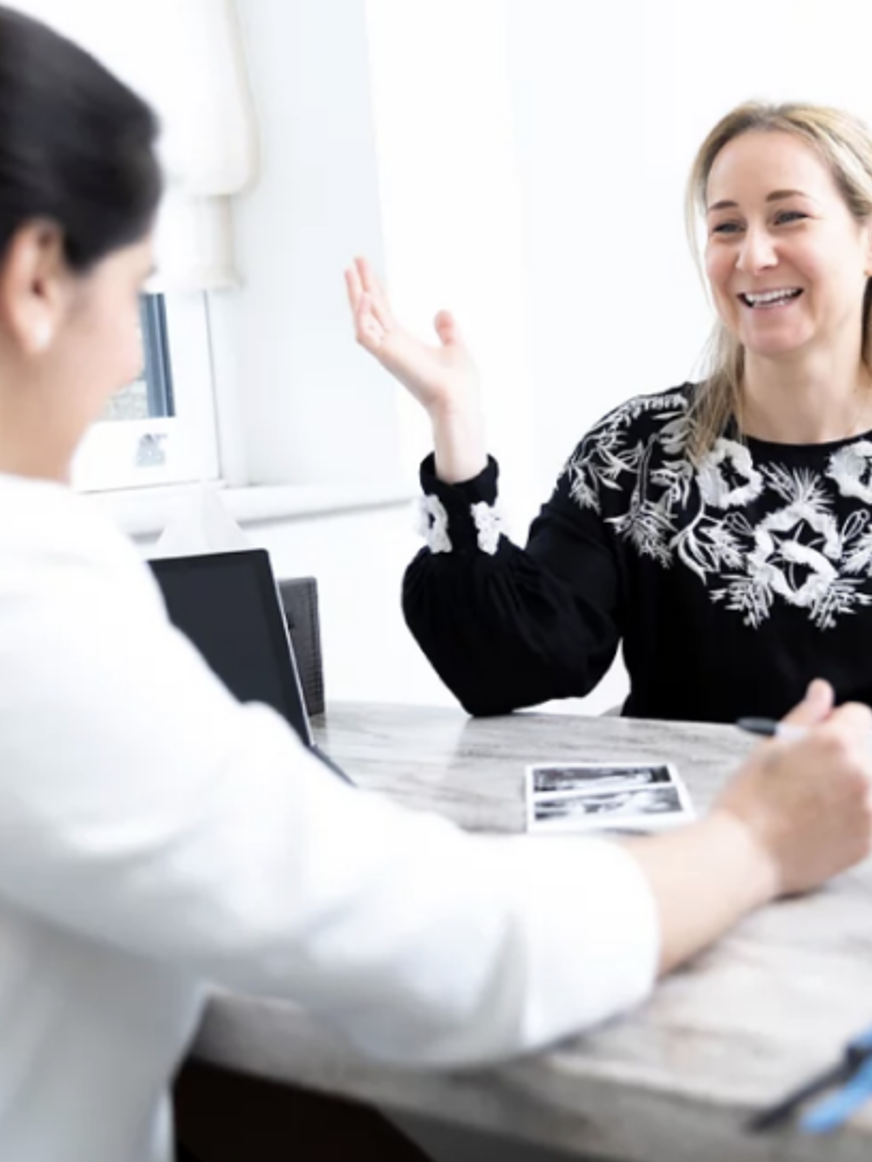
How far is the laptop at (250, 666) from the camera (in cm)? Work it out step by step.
Edge pixels: (263, 549), (346, 781)
Actual span parallel to the image plane ≈ 25.9 cm
Span in pixels = √((346 - 263)² + (781 - 549)²) = 246 px
Focal length ≈ 1760 px
Depth = focal length · actual span / span in pixels = 1760 · 25.9 / 246 = 185.3 cm
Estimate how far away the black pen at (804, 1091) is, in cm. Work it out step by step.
Edge pixels: (748, 1130), (850, 1063)
Actual span parallel to the image plane ≈ 6.2 cm
Span in pixels = √((850 - 748)² + (1130 - 1063)²) = 122 px
Depth = focal length · actual span / span in pixels = 1760 · 6.2 / 122 = 89.4 cm
